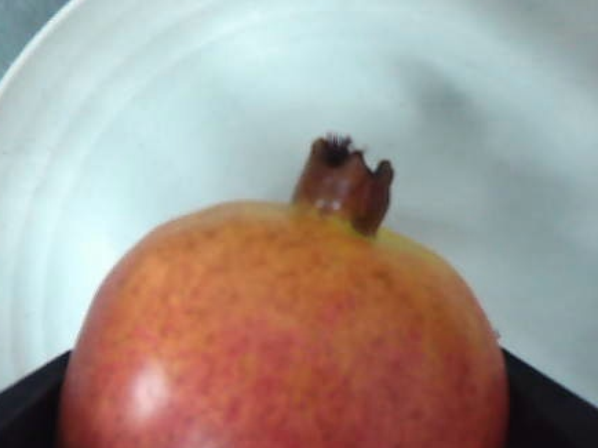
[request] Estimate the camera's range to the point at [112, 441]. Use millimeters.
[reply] Approx. 79 mm
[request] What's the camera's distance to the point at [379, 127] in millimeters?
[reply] Approx. 153 mm
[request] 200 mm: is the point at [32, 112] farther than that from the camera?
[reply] No
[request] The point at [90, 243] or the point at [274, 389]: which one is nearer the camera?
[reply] The point at [274, 389]
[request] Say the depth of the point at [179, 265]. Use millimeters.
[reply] Approx. 87 mm
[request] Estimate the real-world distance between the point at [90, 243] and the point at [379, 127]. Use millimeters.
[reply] Approx. 84 mm
